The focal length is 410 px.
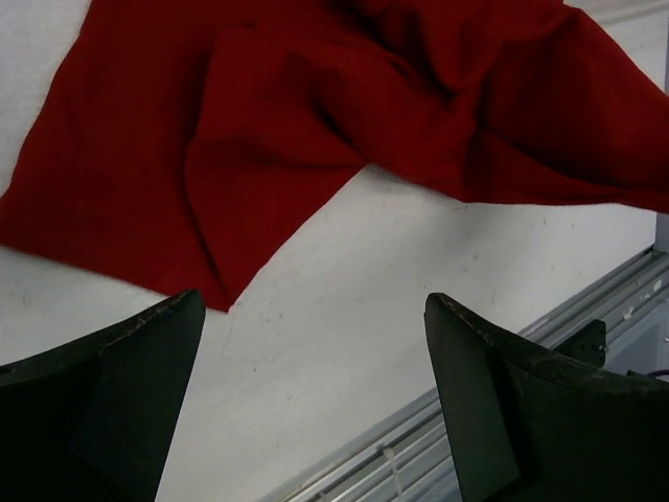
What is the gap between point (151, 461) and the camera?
10.8 cm

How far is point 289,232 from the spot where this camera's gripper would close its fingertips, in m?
0.124

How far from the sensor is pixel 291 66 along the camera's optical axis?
210 millimetres

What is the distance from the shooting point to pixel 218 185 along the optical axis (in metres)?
0.229

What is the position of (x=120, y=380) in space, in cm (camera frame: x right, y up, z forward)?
(-4.7, -2.8, 9.2)

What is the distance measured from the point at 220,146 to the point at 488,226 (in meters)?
0.254

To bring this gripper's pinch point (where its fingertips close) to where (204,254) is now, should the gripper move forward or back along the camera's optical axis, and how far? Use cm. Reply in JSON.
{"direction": "forward", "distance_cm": 9.4}

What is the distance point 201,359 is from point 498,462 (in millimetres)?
211

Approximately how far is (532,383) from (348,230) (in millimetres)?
229

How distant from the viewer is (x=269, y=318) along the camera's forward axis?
278 millimetres

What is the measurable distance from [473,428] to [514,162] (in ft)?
0.751

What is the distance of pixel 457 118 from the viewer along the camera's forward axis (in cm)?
28.7

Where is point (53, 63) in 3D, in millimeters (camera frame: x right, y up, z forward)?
(-130, 91, 193)

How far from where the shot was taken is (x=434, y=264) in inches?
13.58

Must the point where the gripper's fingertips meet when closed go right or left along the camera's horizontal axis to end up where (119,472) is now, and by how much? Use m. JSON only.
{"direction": "left", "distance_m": 0.042}

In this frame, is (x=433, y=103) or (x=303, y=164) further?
(x=433, y=103)

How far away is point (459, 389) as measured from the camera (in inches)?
4.38

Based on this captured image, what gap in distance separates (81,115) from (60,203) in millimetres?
44

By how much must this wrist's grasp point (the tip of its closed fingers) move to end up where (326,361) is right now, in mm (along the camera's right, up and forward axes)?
(5, -63, 160)

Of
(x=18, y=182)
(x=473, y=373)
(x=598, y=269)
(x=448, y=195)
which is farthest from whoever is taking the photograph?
(x=598, y=269)

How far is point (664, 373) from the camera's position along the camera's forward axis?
63.6 centimetres

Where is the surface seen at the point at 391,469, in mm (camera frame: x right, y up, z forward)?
(60, -197, 376)

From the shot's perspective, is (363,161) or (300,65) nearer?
(300,65)

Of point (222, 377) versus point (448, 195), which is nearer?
point (222, 377)

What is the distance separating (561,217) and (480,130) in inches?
7.30

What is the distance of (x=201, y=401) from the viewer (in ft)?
0.871

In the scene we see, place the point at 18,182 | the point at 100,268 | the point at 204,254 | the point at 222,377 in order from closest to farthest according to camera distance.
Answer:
the point at 18,182
the point at 100,268
the point at 204,254
the point at 222,377
